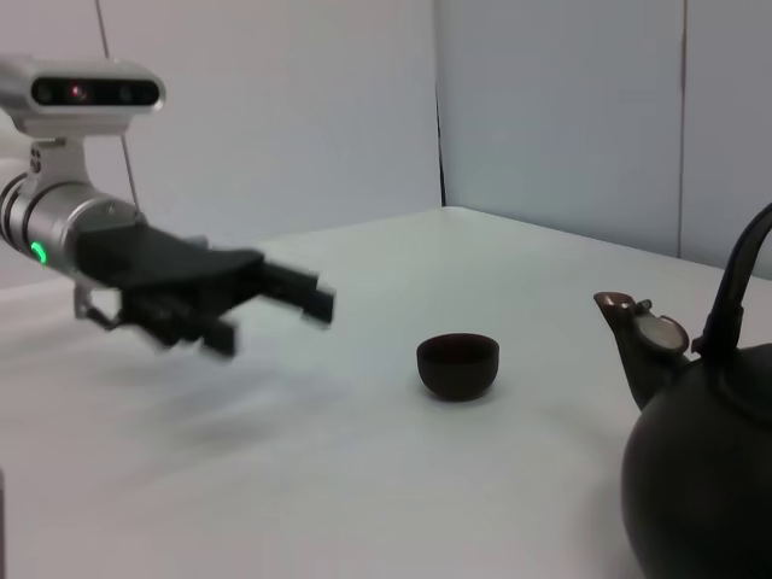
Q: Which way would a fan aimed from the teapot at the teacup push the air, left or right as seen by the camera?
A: left
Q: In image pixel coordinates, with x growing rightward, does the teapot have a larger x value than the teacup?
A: yes
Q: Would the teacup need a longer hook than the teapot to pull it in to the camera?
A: yes
